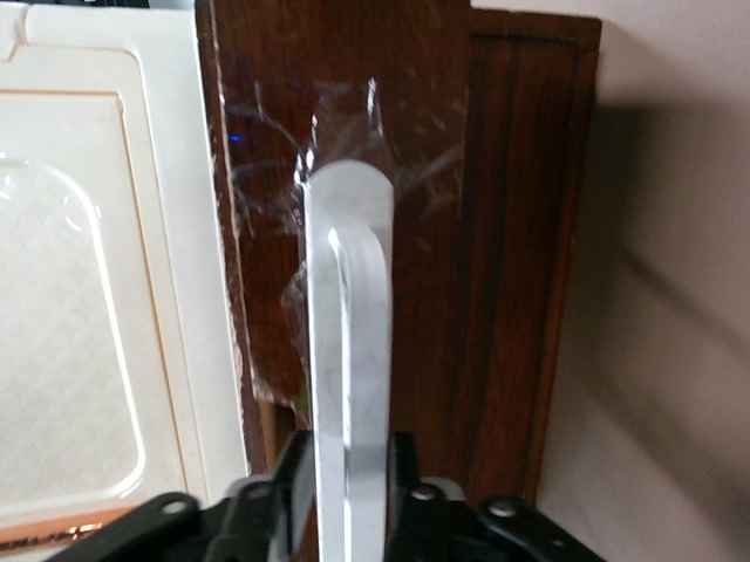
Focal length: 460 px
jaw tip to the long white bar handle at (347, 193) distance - 85 mm
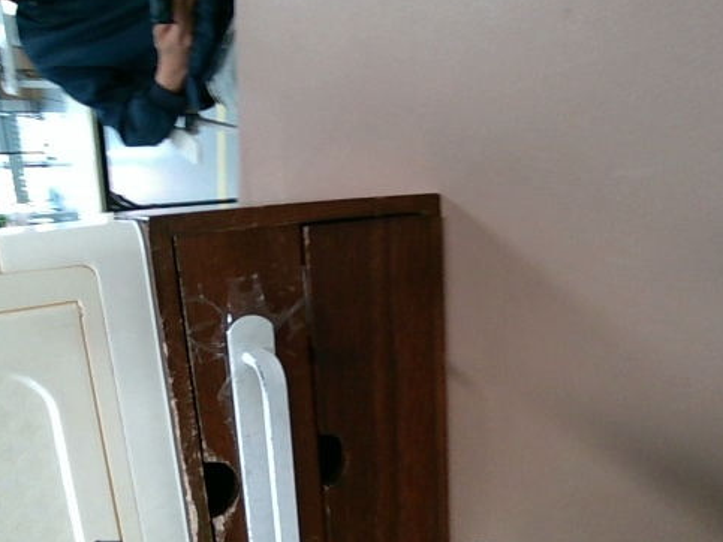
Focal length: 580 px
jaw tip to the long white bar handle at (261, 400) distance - 192 mm
